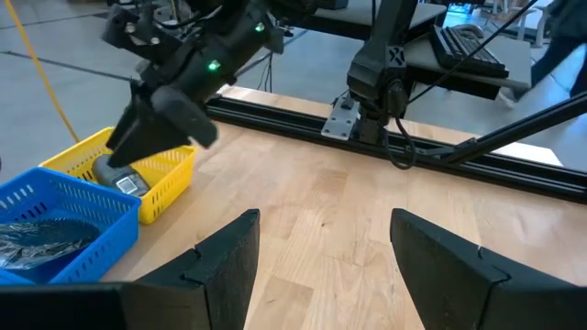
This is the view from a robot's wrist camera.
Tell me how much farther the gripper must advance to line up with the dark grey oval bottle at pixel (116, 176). Roughly 24.5 cm.
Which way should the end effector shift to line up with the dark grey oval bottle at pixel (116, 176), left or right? Left.
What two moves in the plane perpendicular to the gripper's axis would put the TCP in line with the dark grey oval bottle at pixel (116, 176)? 23.5 cm to the left, 8.0 cm down.
